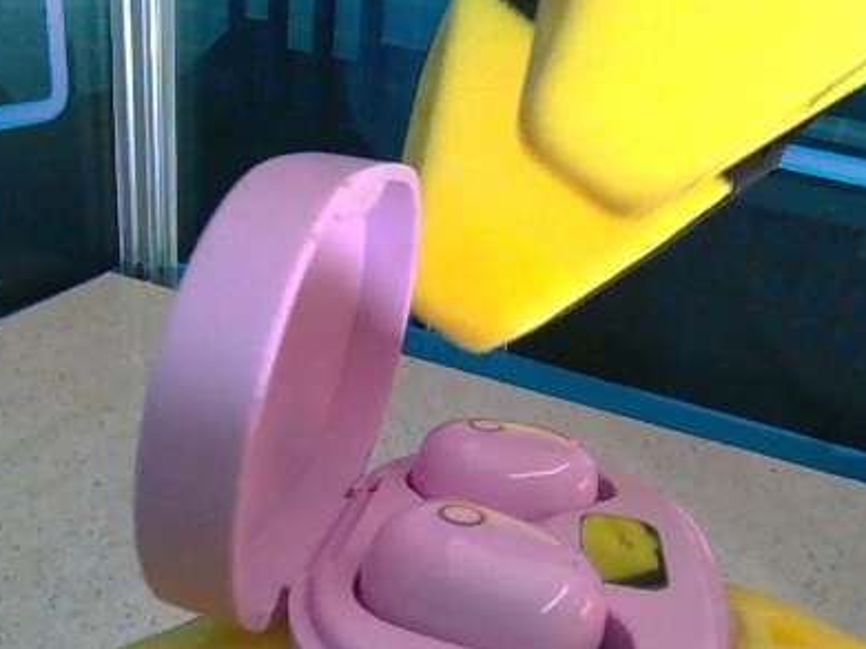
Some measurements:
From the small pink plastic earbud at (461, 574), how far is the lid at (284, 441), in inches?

Roughly 1.1 in

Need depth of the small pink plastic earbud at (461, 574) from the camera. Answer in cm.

Roughly 6.7 cm

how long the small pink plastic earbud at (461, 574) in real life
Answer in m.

Roughly 0.020 m

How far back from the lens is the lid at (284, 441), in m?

Roughly 0.085 m

